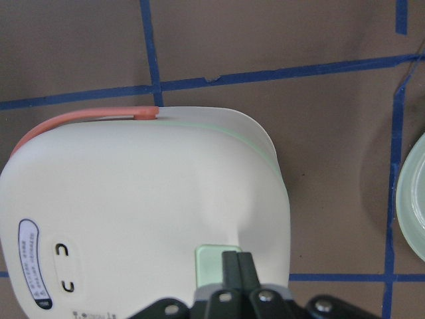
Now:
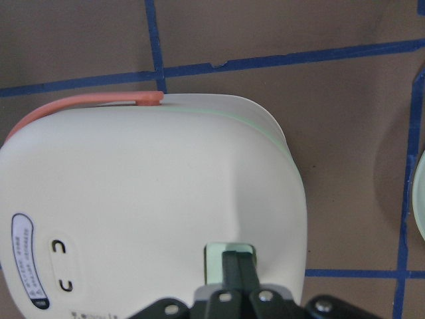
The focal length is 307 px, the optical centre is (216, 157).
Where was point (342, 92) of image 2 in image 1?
[328, 105]
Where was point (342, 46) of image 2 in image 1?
[327, 62]
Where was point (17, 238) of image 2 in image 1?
[23, 242]
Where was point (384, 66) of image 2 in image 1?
[366, 80]
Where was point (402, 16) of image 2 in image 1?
[383, 34]
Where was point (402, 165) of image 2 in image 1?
[386, 173]
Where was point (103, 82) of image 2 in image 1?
[103, 95]
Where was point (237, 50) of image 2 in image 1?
[229, 65]
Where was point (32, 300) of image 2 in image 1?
[36, 300]
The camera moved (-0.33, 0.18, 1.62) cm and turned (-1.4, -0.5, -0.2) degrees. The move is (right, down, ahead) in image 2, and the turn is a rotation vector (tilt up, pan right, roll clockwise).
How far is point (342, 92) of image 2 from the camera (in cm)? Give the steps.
Match in image 1: (328, 105)
Lens distortion: small
With the camera's turn undone = (328, 105) rotated by (1.4, 0.5, 0.2) degrees = (332, 97)
Parallax in x = 332 - 342 = -10 px
Pixels from centre = 332 - 216 = 116 px
Depth = (focal length * move right - pixels from centre * move ahead) / parallax = (307 * (-0.33) - 116 * 1.62) / (-10) = (-101.31 - 187.92) / (-10) = -289.23 / (-10) = 28.9 cm
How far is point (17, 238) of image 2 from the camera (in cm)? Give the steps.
Match in image 1: (23, 242)
Lens distortion: small
With the camera's turn undone = (23, 242) rotated by (1.4, 0.5, 0.2) degrees = (28, 233)
Parallax in x = 28 - 17 = 11 px
Pixels from centre = 28 - 216 = -188 px
Depth = (focal length * move right - pixels from centre * move ahead) / parallax = (307 * (-0.33) - (-188) * 1.62) / 11 = (-101.31 - (-304.56)) / 11 = 203.25 / 11 = 18.5 cm
